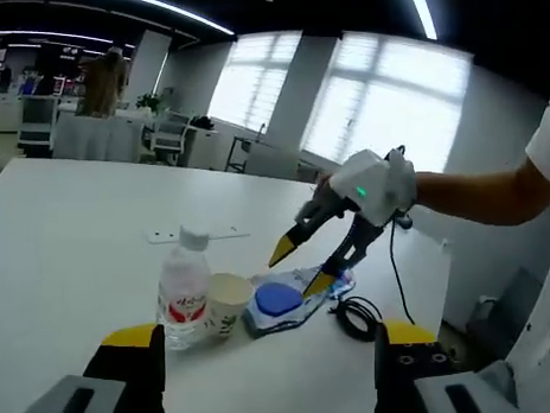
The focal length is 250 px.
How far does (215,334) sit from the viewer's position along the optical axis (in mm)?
317

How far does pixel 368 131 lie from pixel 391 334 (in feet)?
9.268

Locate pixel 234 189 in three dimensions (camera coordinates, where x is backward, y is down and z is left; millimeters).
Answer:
(-1066, -75, 176)

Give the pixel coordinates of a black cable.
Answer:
(358, 316)

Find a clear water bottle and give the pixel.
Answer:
[184, 291]

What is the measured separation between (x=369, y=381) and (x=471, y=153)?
95.46 inches

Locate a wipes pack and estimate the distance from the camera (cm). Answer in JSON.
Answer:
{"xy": [275, 302], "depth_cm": 43.3}

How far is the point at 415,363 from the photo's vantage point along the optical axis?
0.068 meters

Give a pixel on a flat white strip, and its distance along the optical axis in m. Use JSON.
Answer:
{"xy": [229, 233], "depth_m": 0.658}

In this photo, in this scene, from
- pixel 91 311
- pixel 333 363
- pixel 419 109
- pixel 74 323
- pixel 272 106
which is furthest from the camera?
pixel 272 106

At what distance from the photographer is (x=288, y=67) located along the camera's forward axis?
329.5cm

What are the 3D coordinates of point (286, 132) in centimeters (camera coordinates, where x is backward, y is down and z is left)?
(-325.6, -99.6, -15.3)

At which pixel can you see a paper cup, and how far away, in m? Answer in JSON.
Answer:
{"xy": [228, 305], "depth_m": 0.295}

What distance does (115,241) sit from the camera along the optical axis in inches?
16.89

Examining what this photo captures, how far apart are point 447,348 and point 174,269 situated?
243.3 centimetres

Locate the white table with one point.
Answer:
(50,230)

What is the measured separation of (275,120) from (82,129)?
9.309 feet

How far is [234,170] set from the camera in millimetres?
3513

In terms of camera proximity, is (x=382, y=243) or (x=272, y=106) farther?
(x=272, y=106)

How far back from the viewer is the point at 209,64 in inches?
178.60

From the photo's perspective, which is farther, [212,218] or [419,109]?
[419,109]

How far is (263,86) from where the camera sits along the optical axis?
3.615m

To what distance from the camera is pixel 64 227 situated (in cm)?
38.6
